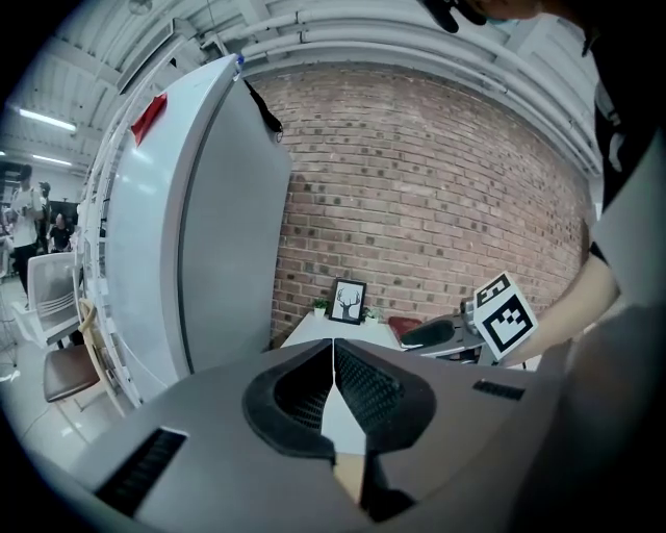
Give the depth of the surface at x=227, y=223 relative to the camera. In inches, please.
14.7

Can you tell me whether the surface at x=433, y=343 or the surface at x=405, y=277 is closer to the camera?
surface at x=433, y=343

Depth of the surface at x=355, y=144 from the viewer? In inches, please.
28.3

